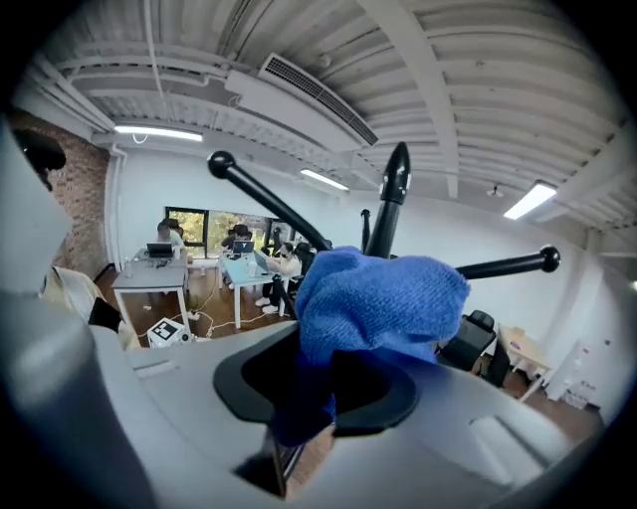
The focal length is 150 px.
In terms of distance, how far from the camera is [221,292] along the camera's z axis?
2.332 m

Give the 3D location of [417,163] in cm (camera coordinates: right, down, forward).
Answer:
(163.3, -145.9, 205.5)

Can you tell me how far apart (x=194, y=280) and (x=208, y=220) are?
1.374 m

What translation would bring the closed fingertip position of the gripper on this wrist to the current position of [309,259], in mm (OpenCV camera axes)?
(-189, 118, 2515)

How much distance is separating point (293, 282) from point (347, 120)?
7.290ft

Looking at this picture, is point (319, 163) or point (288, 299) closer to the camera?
point (288, 299)

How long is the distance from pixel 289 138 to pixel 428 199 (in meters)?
2.891

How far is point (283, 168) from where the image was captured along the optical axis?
2909mm

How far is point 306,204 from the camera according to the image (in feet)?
13.639

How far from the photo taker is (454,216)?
2.187 metres

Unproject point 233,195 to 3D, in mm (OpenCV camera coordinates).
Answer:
(-1949, -1236, 2993)

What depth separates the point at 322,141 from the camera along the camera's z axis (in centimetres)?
169.9

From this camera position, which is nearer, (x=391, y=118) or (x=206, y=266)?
(x=391, y=118)

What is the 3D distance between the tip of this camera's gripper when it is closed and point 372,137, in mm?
1927

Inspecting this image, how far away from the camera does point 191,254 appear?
2914 mm

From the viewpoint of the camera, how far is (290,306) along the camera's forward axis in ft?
0.918

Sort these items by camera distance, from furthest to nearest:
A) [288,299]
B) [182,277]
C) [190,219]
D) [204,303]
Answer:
1. [190,219]
2. [204,303]
3. [182,277]
4. [288,299]

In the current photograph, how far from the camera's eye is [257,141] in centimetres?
255.4

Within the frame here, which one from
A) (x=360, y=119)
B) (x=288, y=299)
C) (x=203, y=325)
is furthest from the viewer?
(x=203, y=325)

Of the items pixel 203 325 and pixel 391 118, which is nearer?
pixel 391 118

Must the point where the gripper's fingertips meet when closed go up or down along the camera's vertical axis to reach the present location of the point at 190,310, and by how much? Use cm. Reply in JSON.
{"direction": "down", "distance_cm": 84.4}

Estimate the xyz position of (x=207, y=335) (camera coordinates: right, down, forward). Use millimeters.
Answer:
(-1422, 1079, 1481)

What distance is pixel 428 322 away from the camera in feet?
0.204

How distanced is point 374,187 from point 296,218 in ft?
12.327

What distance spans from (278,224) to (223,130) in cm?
254.5

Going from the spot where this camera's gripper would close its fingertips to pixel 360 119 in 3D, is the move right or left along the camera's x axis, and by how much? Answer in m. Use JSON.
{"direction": "right", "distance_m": 0.406}

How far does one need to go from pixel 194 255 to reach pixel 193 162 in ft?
6.886
